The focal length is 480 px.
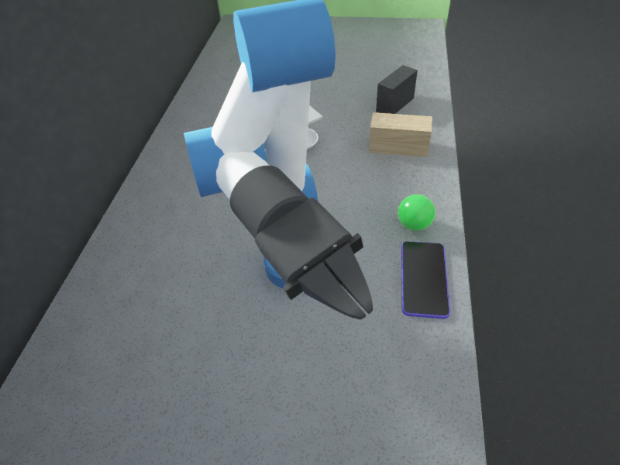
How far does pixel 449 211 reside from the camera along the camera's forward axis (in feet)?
3.043

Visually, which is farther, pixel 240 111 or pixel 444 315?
pixel 444 315

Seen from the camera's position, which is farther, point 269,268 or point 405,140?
point 405,140

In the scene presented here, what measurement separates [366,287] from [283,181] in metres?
0.139

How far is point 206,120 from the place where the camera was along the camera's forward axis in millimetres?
1168

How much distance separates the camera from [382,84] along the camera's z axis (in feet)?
3.609

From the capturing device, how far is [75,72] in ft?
2.866

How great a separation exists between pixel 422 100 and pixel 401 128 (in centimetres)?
23.1

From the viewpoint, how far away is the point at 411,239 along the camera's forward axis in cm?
88.4

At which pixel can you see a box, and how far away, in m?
(396,90), 1.099 m

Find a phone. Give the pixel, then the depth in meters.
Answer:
(424,280), 0.809 meters

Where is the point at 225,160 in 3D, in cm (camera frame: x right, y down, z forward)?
(-9.1, -7.7, 51.6)

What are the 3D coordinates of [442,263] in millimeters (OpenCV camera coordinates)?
(231, 53, 833)

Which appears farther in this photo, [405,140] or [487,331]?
[487,331]

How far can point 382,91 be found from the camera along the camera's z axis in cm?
110.9

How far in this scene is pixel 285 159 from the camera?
588mm

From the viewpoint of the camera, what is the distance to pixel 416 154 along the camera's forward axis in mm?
1040

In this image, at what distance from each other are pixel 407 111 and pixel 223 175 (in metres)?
0.756

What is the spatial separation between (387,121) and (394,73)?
17.9cm
